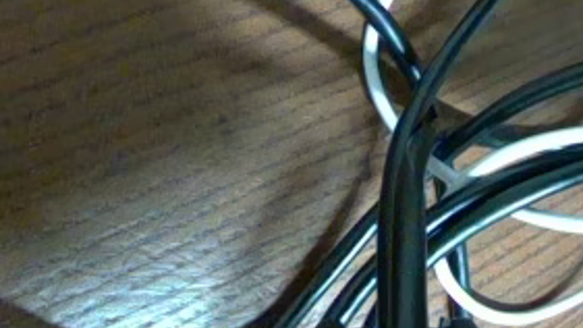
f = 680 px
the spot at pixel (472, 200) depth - 4.7 in
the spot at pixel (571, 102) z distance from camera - 6.8 in
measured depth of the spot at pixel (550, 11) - 6.6 in
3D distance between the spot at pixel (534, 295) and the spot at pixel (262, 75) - 3.7 in
